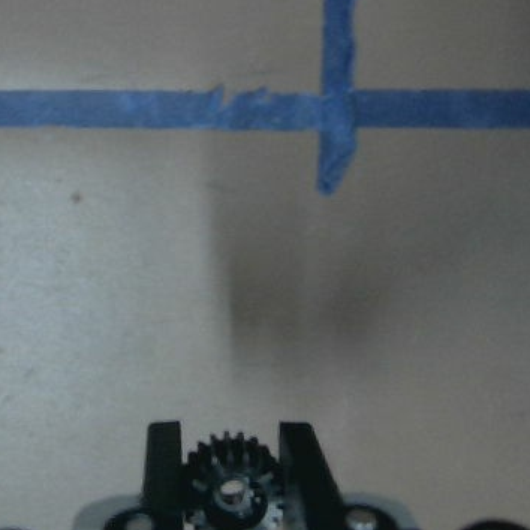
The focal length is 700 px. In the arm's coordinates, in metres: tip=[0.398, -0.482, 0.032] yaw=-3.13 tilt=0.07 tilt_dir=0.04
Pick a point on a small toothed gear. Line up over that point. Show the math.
Small toothed gear: pixel (232, 476)
Spot straight below the gripper: (229, 466)
Gap right in the picture ~ 0.001 m
Gap up in the picture ~ 0.004 m
Picture right, in the arm's axes = (cos(yaw), sin(yaw)) = (cos(-3.13), sin(-3.13)) = (-1.000, -0.012)
Picture up, in the arm's axes = (-sin(yaw), cos(yaw)) = (0.012, -1.000)
Move = gap right * picture right + gap up * picture up = 0.001 * (-1.000, -0.012) + 0.004 * (0.012, -1.000) = (-0.001, -0.004) m
Goal = tip + move = (0.398, -0.482) + (-0.001, -0.004) = (0.397, -0.486) m
Distance to move = sqrt((-0.001)**2 + (-0.004)**2) = 0.004 m
Lined up before moving (within 0.02 m)? 0.004 < 0.02, so yes
